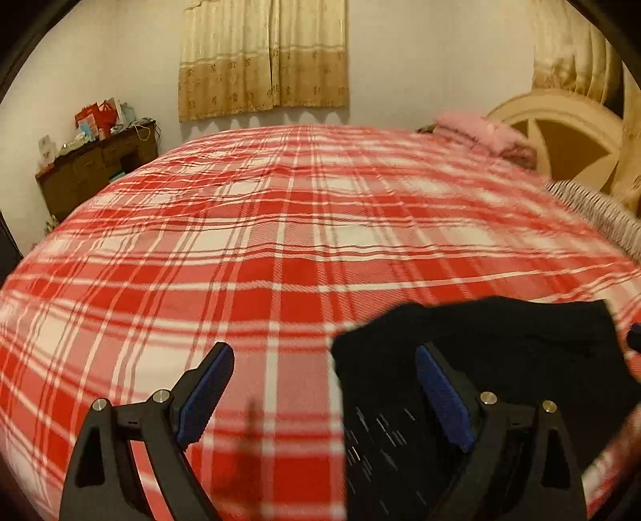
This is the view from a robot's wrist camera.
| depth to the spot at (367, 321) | 0.17m |
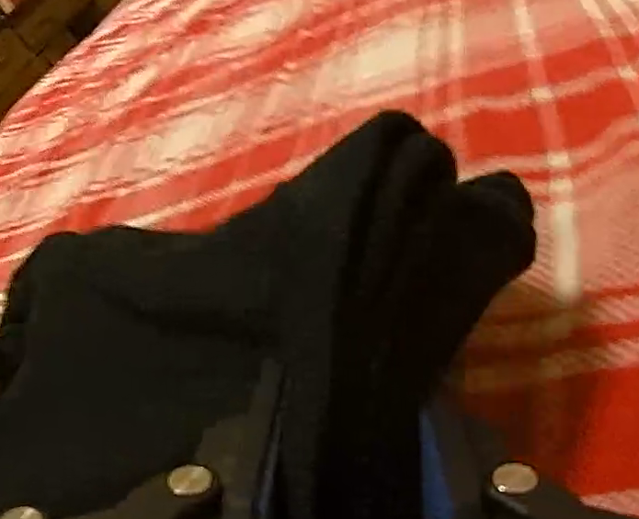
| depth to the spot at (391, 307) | 0.12m |
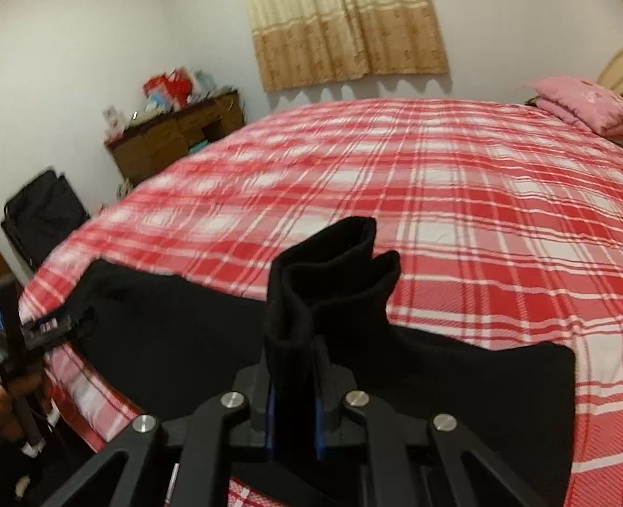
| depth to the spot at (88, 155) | 1.61m |
